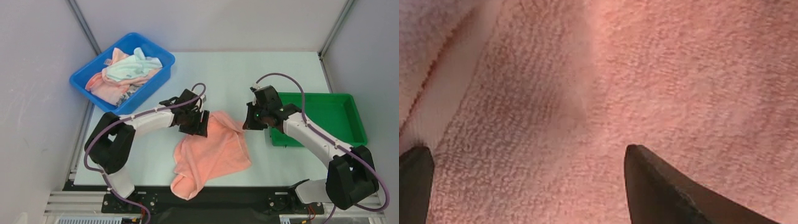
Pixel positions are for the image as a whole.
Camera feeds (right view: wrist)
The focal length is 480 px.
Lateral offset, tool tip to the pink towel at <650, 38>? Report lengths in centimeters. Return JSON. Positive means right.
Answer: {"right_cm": 4.4}
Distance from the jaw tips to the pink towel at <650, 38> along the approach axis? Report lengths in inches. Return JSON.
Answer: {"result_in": 1.7}
